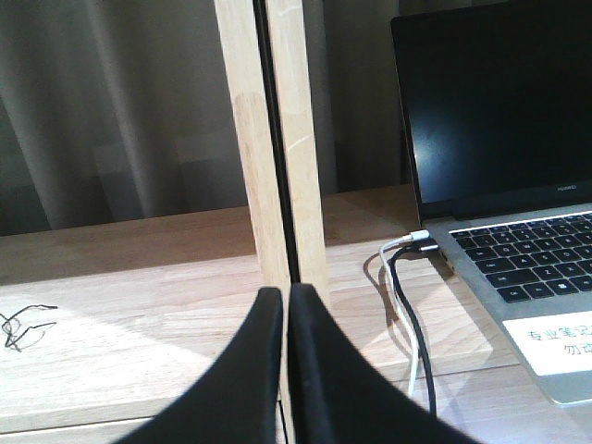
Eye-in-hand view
### Camera distance of the spot at (445, 318)?
About 361 millimeters

### At which pixel can you see a grey laptop, and how far away, in mm? Don't guess: give "missing" if it isn't shown.
(518, 259), 396 millimeters

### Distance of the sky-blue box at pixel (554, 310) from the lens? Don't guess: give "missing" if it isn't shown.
missing

